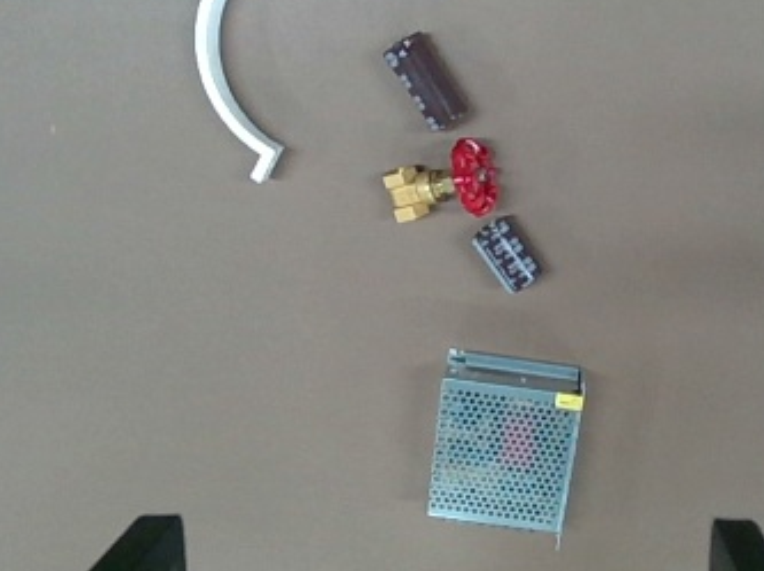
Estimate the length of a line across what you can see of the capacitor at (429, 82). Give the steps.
Actual size ≈ 6.7 cm
Opposite edges: (402, 40), (458, 127)
Size in pixels = √((458 - 402)² + (127 - 40)²) = 103 px
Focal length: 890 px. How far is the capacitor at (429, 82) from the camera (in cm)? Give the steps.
Distance = focal length · actual size / size in pixels = 890 · 6.7 / 103 = 57.9 cm
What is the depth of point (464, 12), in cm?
59.1
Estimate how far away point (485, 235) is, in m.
0.604
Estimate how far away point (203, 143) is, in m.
0.621
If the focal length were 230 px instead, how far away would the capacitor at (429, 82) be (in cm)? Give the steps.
Distance = focal length · actual size / size in pixels = 230 · 6.7 / 103 = 15.0 cm
